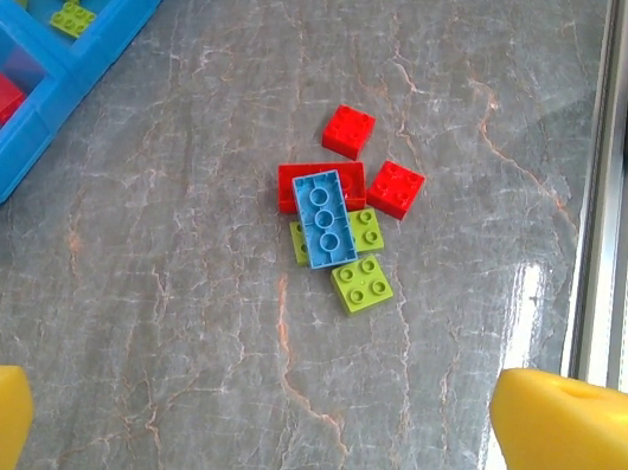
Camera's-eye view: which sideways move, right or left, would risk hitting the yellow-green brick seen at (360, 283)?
right
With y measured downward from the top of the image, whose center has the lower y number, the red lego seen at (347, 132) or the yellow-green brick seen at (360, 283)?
the red lego
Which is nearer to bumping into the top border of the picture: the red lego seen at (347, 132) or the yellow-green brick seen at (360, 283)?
the red lego
